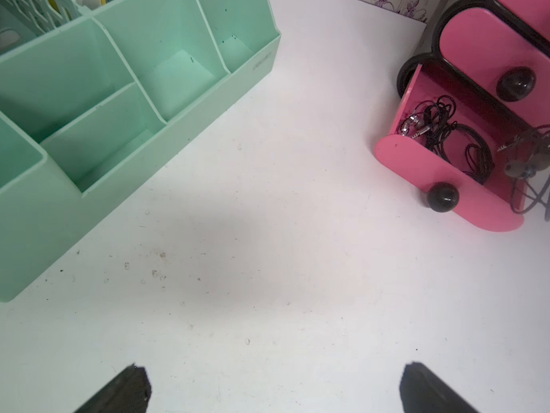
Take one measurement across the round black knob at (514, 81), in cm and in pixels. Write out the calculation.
True span: about 2.9 cm
Opposite edges: (506, 72), (526, 95)
Apparent span = sqrt((526 - 506)^2 + (95 - 72)^2) = 30 px
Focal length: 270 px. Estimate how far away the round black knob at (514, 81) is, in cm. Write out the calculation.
Distance = focal length * true span / apparent span = 270 * 2.9 / 30 = 26.1 cm
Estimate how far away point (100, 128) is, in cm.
19.8
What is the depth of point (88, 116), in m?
0.182
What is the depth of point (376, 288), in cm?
26.7
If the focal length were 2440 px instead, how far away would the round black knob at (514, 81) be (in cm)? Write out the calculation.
Distance = focal length * true span / apparent span = 2440 * 2.9 / 30 = 235.9 cm
